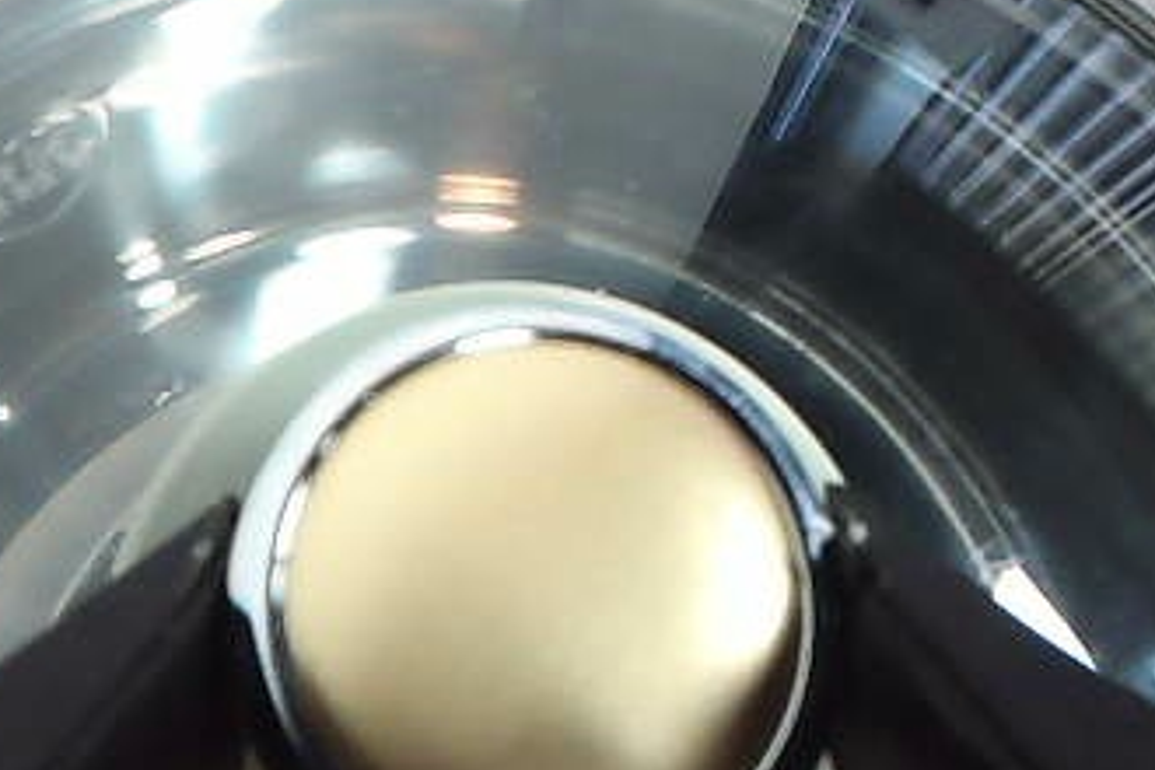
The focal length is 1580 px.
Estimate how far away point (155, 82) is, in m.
0.221
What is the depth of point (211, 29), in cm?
22.1
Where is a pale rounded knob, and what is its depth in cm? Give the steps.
Position in the image: (551, 593)
Edge pixels: (281, 607), (806, 607)
Size in the image = 806 - 281 = 525 px
Actual size: about 3.6 cm
Depth = focal length * actual size / size in the image = 1580 * 3.6 / 525 = 10.8 cm
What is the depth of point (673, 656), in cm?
10.5
